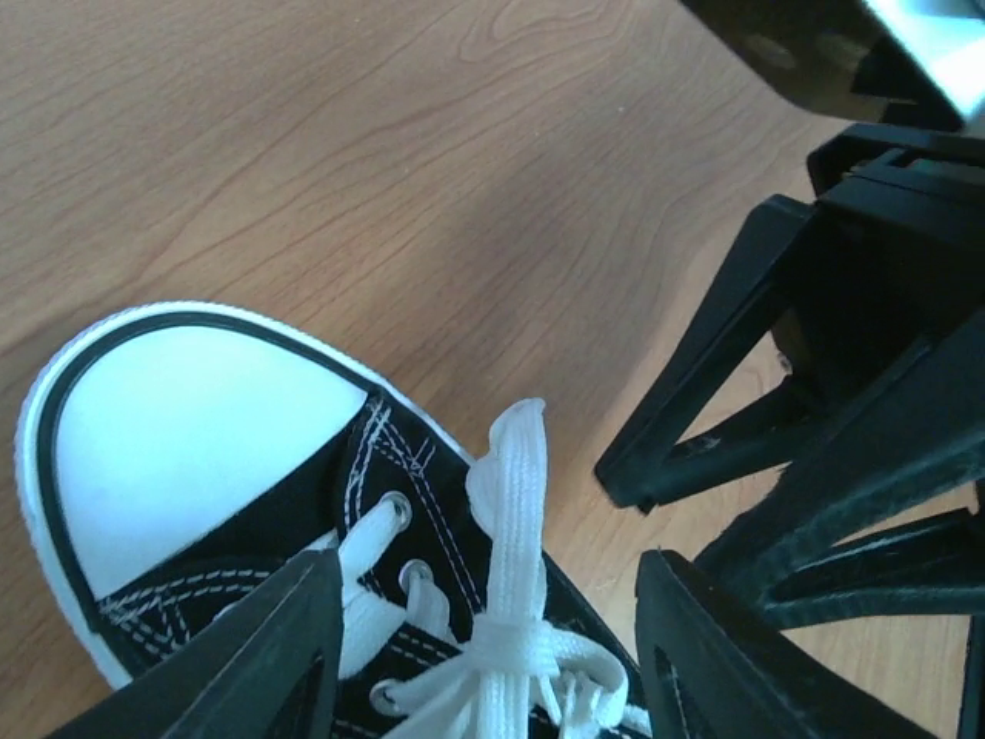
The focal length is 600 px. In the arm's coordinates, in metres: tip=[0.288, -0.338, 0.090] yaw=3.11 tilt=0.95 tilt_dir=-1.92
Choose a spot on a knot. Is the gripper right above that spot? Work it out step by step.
Knot: at (504, 647)
Going straight down, the gripper lands at: (423, 607)
Gap right in the picture ≈ 0.010 m
Gap up in the picture ≈ -0.008 m
Picture right, in the arm's axes = (cos(yaw), sin(yaw)) = (cos(3.11), sin(3.11)) = (-1.000, 0.032)
Picture up, in the arm's axes = (-sin(yaw), cos(yaw)) = (-0.032, -1.000)
Move = gap right × picture right + gap up × picture up = 0.010 × (-1.000, 0.032) + (-0.008) × (-0.032, -1.000) = (-0.010, 0.008) m
Target = tip + move = (0.288, -0.338) + (-0.010, 0.008) = (0.278, -0.330) m
Length of the move = √((-0.010)² + 0.008²) = 0.013 m
Lined up (within 0.02 m)? 0.013 < 0.02, so yes
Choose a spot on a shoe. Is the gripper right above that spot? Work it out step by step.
Shoe: at (203, 445)
Going straight down, the gripper lands at: (423, 607)
Gap right in the picture ≈ -0.048 m
Gap up in the picture ≈ 0.029 m
Picture right, in the arm's axes = (cos(yaw), sin(yaw)) = (cos(3.11), sin(3.11)) = (-1.000, 0.032)
Picture up, in the arm's axes = (-sin(yaw), cos(yaw)) = (-0.032, -1.000)
Move = gap right × picture right + gap up × picture up = -0.048 × (-1.000, 0.032) + 0.029 × (-0.032, -1.000) = (0.047, -0.031) m
Target = tip + move = (0.288, -0.338) + (0.047, -0.031) = (0.335, -0.369) m
Length of the move = √(0.047² + (-0.031)²) = 0.056 m
Lined up (within 0.02 m)? 0.056 ≥ 0.02, so no
